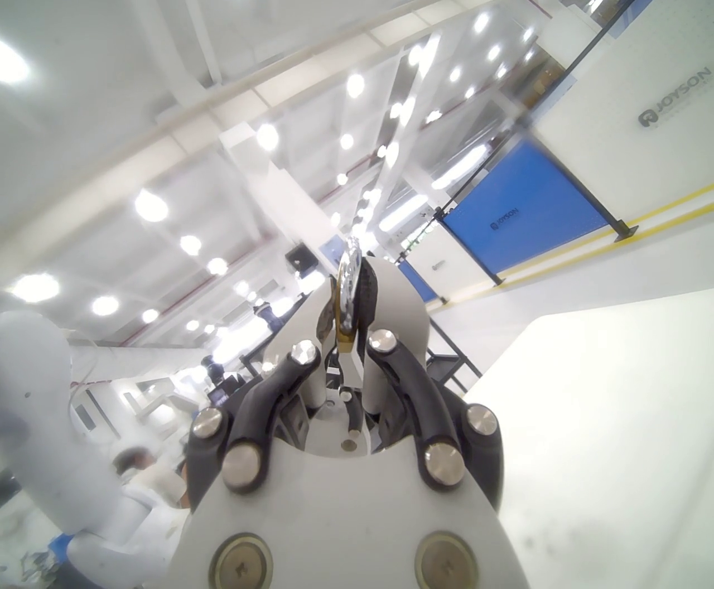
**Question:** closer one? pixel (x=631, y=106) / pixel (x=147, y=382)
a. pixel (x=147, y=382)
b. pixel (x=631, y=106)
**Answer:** b

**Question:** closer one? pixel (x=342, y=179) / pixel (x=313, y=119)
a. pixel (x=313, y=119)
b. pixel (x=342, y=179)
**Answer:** a

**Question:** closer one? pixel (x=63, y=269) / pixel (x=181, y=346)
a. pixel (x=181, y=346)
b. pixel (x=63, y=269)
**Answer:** b

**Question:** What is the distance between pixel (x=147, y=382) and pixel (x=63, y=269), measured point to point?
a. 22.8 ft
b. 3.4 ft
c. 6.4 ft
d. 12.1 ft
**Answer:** d

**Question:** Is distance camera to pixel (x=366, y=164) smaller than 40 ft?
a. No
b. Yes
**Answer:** b

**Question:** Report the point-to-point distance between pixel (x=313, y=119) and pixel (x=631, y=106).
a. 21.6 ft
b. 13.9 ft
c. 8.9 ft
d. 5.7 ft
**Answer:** b

